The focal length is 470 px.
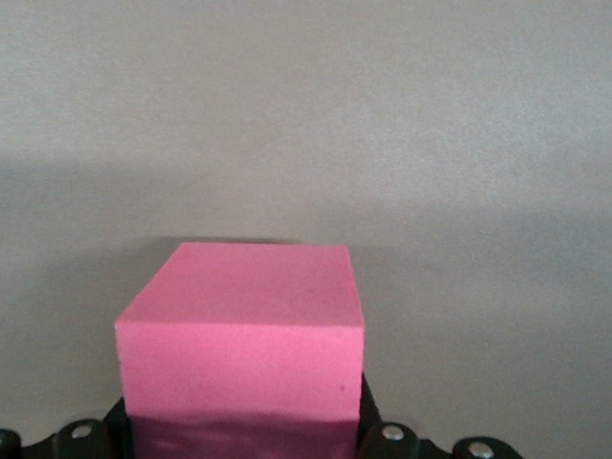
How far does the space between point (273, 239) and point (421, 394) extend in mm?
98

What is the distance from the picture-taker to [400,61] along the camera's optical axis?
0.19 meters

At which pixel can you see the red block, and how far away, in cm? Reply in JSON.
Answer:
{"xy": [237, 353], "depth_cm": 10.7}

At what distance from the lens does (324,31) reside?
18.6 cm

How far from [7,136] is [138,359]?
12.7 centimetres

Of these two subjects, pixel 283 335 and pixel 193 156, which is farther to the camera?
pixel 193 156

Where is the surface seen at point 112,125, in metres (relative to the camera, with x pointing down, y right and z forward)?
(-0.042, -0.078, 0.183)

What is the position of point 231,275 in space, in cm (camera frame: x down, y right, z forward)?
(1.3, -2.2, 13.5)

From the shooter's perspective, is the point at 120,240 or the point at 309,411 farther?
the point at 120,240

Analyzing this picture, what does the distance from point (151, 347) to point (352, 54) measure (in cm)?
13.9

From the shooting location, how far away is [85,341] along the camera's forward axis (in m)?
0.19

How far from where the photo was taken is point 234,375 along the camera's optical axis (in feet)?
0.36

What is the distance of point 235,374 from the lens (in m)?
0.11

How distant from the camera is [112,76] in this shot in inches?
7.09

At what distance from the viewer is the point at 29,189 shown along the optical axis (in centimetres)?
18.3

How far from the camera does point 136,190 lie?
18.7 centimetres

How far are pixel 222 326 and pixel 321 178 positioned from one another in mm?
102

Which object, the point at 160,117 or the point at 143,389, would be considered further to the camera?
the point at 160,117
